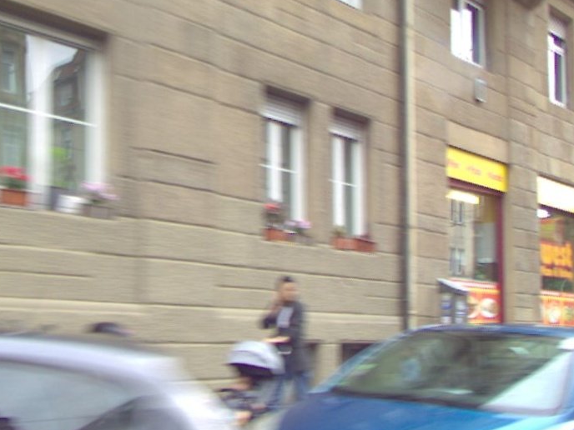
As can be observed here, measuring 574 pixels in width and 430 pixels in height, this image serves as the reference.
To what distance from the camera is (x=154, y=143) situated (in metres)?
8.58

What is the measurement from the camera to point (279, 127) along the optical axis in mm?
10868

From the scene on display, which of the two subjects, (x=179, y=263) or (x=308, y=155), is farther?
(x=308, y=155)

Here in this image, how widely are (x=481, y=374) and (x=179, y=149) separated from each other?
12.8ft

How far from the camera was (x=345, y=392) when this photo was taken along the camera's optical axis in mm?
4805

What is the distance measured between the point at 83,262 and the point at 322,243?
12.9 ft

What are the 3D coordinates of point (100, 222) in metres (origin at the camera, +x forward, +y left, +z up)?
(7.97, 1.81, -0.06)

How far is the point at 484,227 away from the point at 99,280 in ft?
30.8

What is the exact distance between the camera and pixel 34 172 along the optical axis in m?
7.70

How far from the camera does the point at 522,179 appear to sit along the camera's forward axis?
1561cm

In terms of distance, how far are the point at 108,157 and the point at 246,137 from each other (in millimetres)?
2072

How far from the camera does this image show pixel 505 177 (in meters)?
15.4

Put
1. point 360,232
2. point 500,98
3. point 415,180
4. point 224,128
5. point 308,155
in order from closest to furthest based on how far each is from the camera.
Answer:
point 224,128 < point 308,155 < point 360,232 < point 415,180 < point 500,98

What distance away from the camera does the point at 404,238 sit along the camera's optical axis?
12450 millimetres

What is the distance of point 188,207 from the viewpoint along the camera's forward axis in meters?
8.90

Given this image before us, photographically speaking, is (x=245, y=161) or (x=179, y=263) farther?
(x=245, y=161)

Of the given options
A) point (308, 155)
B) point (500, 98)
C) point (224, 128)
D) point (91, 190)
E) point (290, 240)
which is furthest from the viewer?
point (500, 98)

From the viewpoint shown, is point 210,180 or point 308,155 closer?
point 210,180

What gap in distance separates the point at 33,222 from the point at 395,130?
6.55m

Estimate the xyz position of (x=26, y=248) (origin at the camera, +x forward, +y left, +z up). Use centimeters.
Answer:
(718, 233, -27)

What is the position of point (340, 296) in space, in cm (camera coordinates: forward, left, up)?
(1110, -67, -102)

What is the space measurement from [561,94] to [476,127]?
4.23m

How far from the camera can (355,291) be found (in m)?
11.4
